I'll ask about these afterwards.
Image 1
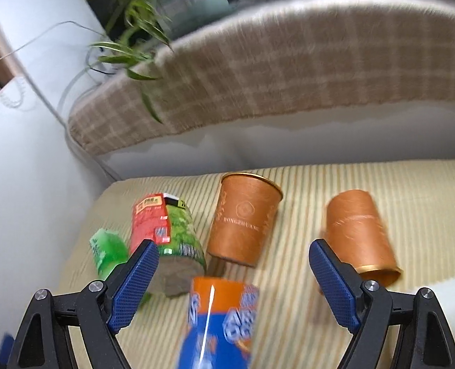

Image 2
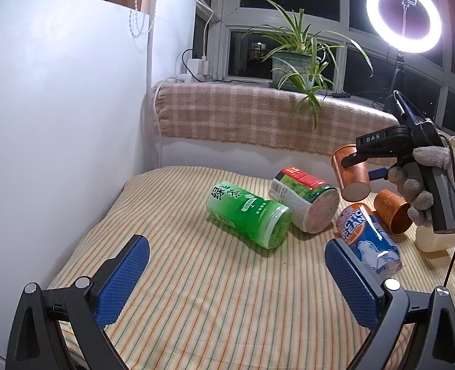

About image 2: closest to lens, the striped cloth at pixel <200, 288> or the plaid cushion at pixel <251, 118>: striped cloth
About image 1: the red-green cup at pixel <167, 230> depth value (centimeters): 20.3
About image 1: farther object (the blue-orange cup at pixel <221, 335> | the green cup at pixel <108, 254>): green cup
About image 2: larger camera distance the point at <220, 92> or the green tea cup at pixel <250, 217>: point at <220, 92>
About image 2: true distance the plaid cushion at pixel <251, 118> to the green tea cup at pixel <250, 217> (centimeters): 27.0
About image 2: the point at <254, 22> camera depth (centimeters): 90.8
